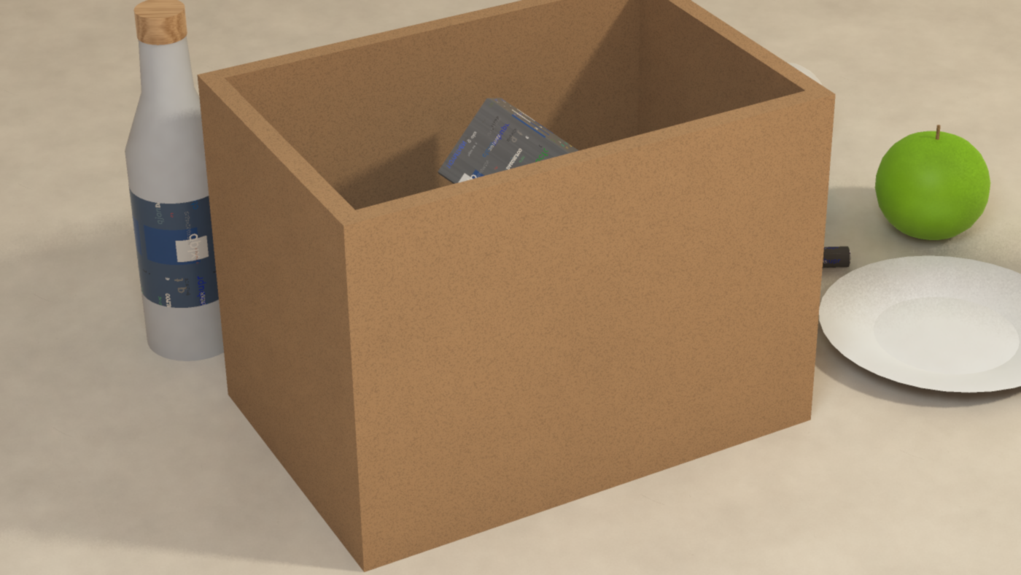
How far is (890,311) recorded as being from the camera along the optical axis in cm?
139.2

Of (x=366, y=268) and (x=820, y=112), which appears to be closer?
(x=366, y=268)

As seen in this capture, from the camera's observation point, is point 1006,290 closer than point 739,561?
No

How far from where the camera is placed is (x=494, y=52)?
128.9cm

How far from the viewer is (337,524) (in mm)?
1195

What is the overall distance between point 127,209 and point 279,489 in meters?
0.366

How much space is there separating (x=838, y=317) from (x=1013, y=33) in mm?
506

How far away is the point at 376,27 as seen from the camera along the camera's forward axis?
5.889ft

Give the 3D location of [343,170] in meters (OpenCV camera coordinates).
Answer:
(-0.100, -0.070, 1.275)

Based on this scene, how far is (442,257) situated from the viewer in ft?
3.608

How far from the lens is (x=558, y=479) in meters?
1.214

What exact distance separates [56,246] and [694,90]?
0.479m

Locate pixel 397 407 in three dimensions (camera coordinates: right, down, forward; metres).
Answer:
(-0.060, 0.064, 1.131)

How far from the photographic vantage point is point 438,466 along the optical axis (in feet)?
3.823

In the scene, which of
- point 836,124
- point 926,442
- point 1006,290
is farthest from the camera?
point 836,124

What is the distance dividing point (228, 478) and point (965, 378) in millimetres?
455

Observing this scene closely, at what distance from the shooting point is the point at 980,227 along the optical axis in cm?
149.4
